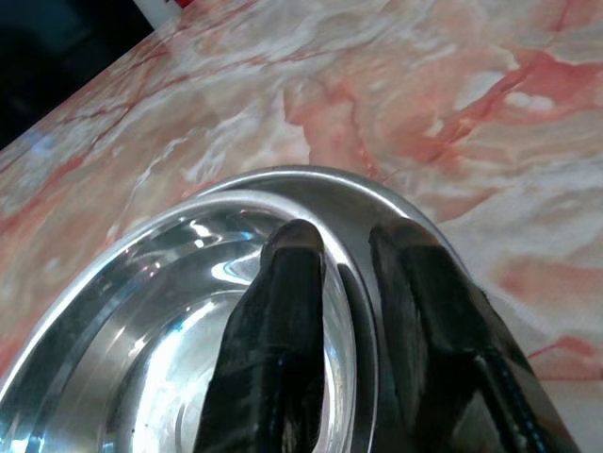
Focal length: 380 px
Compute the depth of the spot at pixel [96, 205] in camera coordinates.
Looks like 13.0 inches.
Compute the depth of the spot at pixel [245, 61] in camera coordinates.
Looks like 15.5 inches.
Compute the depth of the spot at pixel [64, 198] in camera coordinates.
Looks like 14.9 inches.
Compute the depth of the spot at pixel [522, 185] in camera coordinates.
Looks like 6.1 inches.
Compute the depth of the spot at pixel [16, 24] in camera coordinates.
Looks like 36.9 inches.
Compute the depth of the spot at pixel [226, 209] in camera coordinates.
Looks like 6.1 inches.
